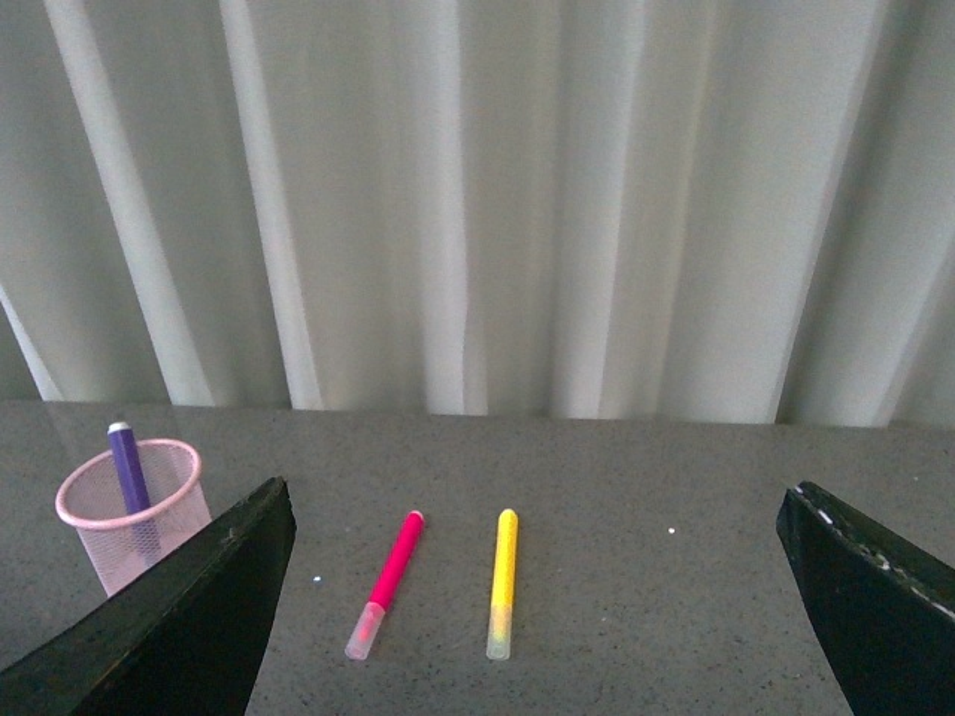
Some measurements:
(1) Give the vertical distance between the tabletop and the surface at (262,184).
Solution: 0.252 m
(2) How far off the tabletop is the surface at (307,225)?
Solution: 0.211 m
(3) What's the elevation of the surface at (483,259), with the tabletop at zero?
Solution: 0.175 m
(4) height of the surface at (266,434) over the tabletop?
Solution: 0.000 m
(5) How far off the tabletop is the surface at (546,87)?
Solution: 0.325 m
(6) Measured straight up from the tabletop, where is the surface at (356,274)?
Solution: 0.152 m
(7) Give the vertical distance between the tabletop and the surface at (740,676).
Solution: 0.000 m
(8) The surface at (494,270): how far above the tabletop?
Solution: 0.159 m
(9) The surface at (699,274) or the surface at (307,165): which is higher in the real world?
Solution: the surface at (307,165)
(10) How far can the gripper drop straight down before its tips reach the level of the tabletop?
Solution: 0.291 m
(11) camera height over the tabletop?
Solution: 0.358 m
